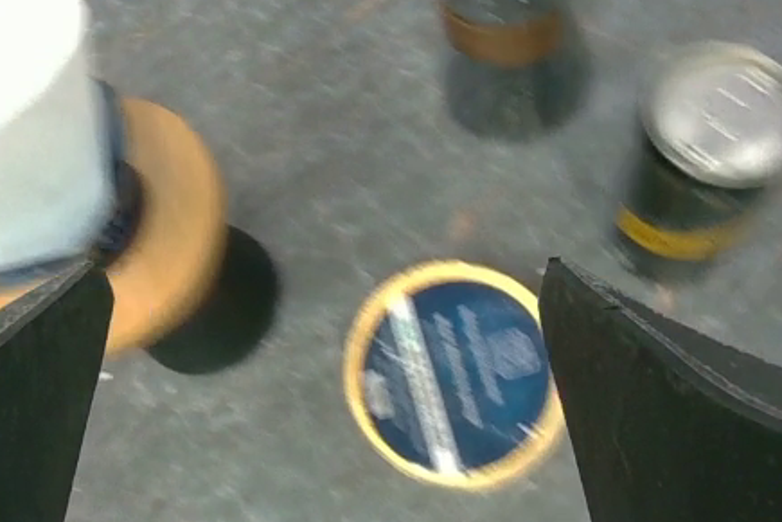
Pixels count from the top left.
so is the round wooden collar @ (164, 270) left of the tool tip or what Yep.
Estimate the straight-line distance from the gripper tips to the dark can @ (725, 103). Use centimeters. 20.0 centimeters.
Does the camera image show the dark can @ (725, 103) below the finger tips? Nope.
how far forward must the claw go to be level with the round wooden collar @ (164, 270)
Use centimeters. 9.5 centimeters.
